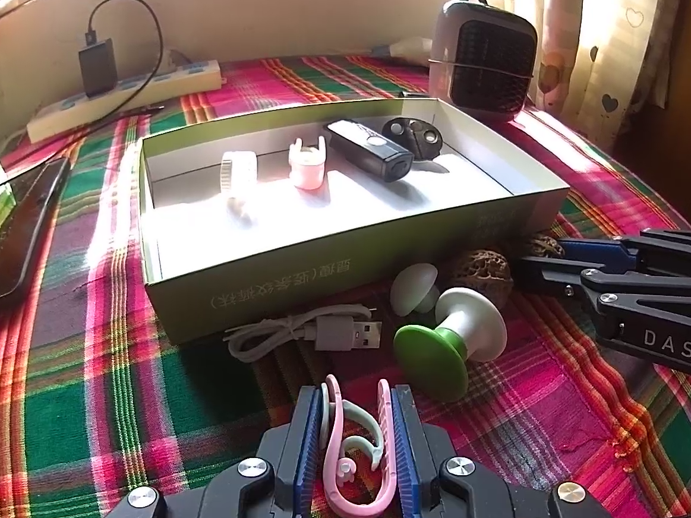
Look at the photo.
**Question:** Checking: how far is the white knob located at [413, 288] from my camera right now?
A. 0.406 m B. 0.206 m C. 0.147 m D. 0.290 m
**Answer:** C. 0.147 m

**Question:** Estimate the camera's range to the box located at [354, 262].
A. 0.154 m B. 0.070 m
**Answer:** A. 0.154 m

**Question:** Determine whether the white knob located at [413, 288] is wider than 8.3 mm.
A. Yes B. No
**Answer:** A. Yes

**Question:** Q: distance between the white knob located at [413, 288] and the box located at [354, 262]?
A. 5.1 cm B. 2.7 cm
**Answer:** B. 2.7 cm

